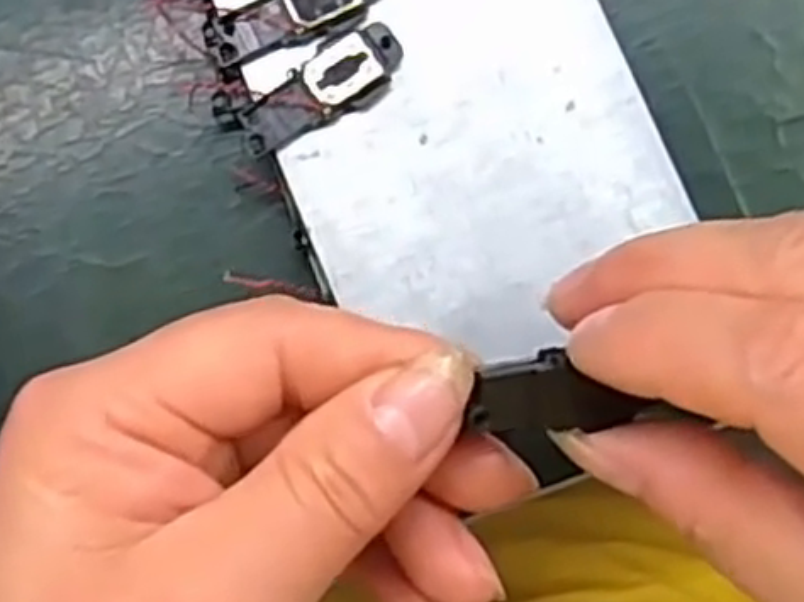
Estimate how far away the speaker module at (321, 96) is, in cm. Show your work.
Opposite edges: (243, 124), (402, 45)
Real size ≈ 3.9 cm
Apparent size = sqrt((402 - 243)^2 + (124 - 45)^2) = 178 px
Focal length ≈ 1140 px
Distance = focal length * real size / apparent size = 1140 * 3.9 / 178 = 25.0 cm
